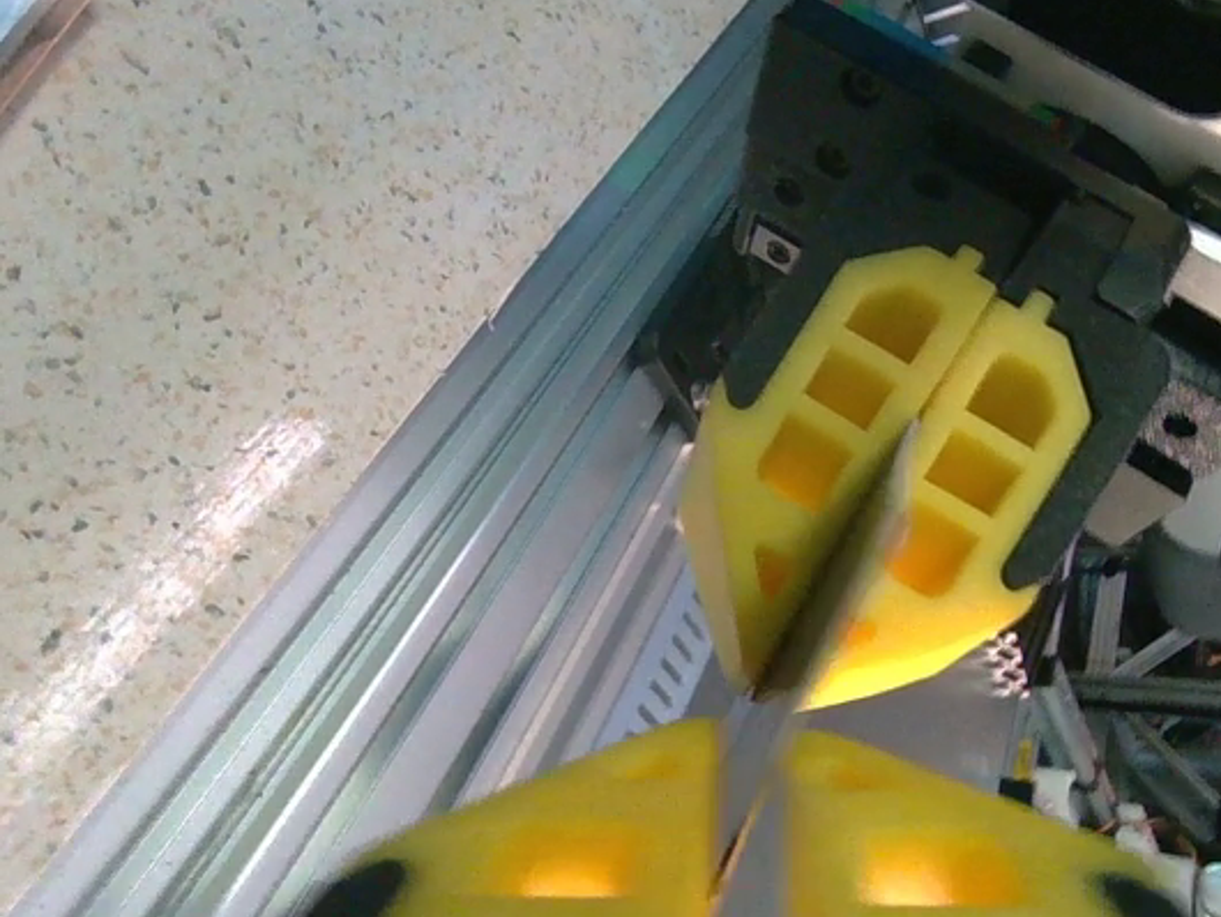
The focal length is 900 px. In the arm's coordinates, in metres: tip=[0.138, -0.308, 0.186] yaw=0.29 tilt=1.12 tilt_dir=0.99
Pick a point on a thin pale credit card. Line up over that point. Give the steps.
Thin pale credit card: at (823, 588)
Where the gripper would land: (54, 673)
Gap right in the picture: about 0.021 m
Gap up in the picture: about 0.019 m
Picture right, in the arm's axes = (cos(yaw), sin(yaw)) = (cos(0.29), sin(0.29)) = (0.958, 0.286)
Picture up, in the arm's axes = (-sin(yaw), cos(yaw)) = (-0.286, 0.958)
Move = gap right * picture right + gap up * picture up = 0.021 * (0.958, 0.286) + 0.019 * (-0.286, 0.958) = (0.015, 0.024) m
Target = tip + move = (0.138, -0.308) + (0.015, 0.024) = (0.153, -0.284) m
Distance to move = sqrt(0.015^2 + 0.024^2) = 0.028 m
Lined up to begin with (within 0.02 m)? 0.028 >= 0.02, so no
